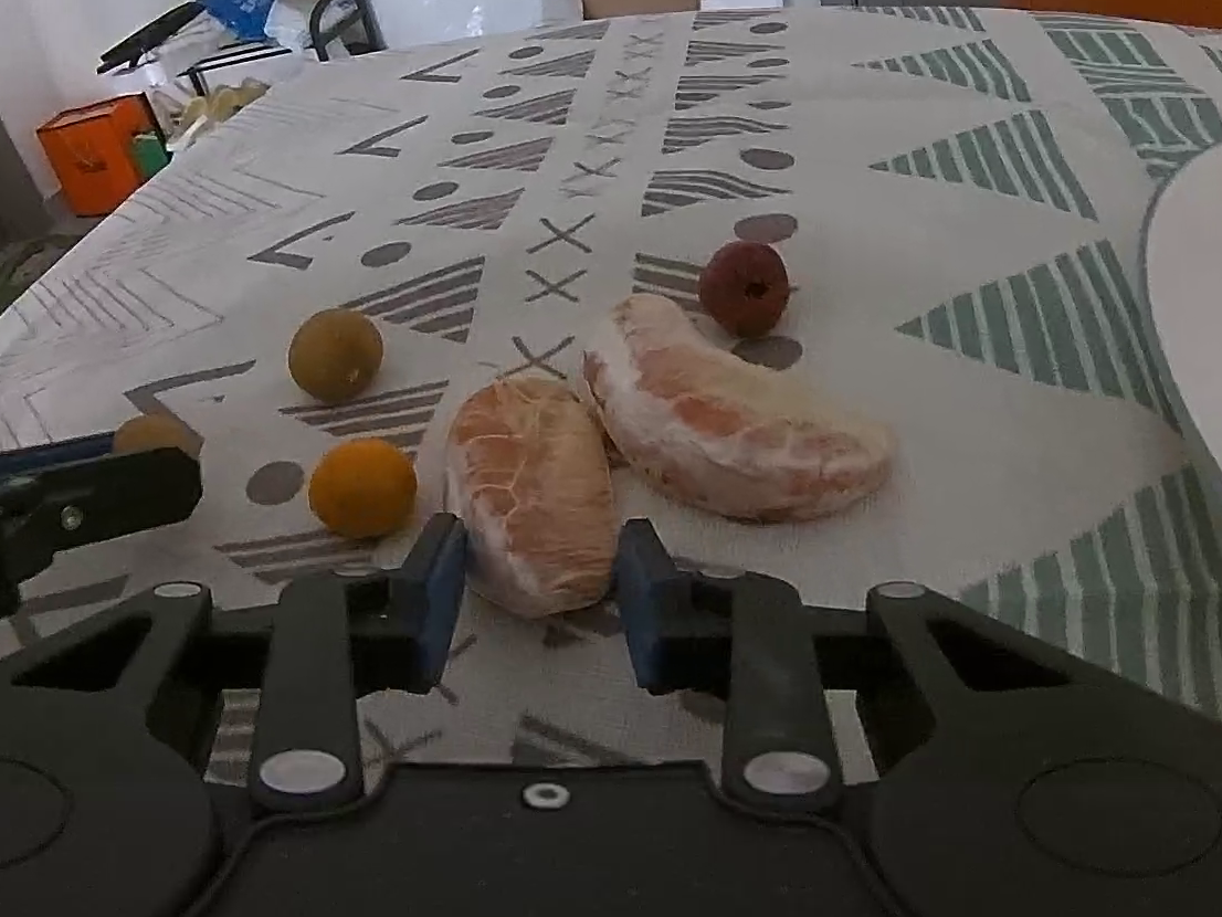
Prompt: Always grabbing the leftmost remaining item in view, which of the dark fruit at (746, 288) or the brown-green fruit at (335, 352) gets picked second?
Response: the dark fruit

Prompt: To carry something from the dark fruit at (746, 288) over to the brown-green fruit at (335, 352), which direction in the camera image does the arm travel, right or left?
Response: left

